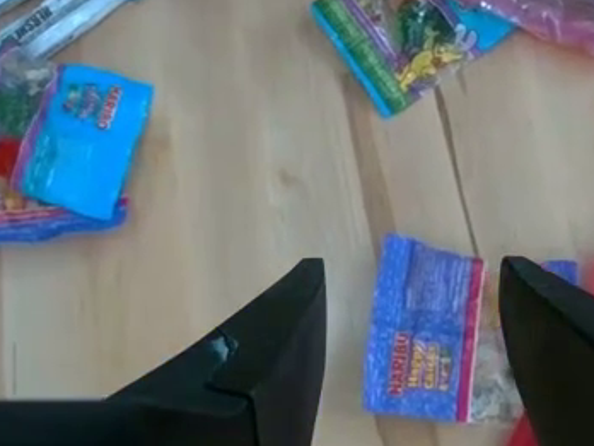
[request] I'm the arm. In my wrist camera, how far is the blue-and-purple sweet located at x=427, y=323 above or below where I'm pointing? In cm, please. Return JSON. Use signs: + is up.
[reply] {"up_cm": -8}
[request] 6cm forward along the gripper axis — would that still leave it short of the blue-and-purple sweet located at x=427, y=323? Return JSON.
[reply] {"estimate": true}
